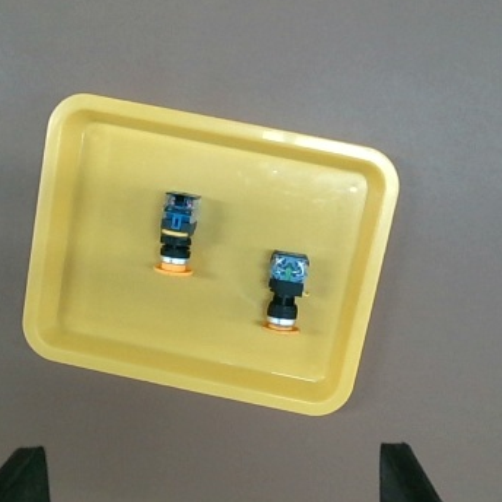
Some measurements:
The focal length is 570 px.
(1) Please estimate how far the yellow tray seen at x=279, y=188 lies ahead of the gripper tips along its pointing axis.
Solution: about 39.6 centimetres
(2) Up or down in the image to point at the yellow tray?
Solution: up
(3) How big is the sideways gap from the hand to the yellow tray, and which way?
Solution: right by 4.1 centimetres
